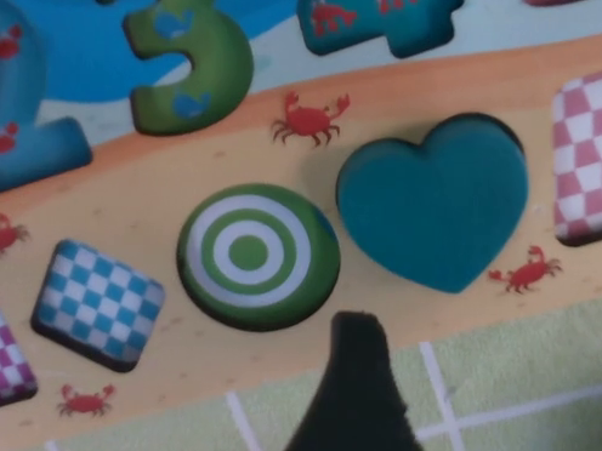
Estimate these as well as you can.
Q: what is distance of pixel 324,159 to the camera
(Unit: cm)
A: 15 cm.
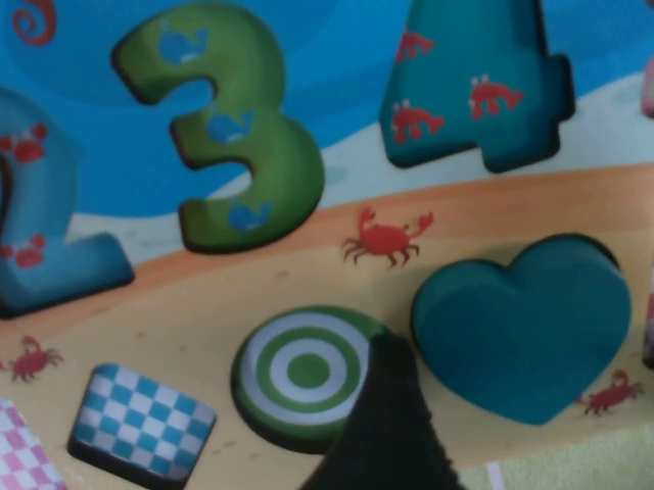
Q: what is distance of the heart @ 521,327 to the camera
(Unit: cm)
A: 11 cm.
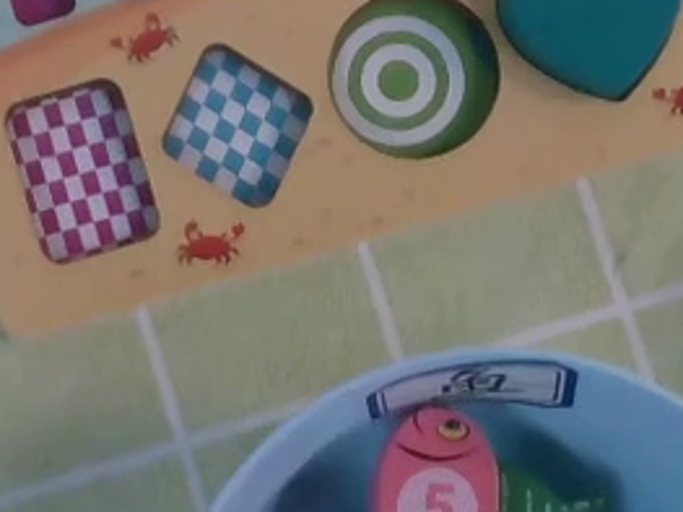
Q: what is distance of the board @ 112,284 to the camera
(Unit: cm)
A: 33 cm.
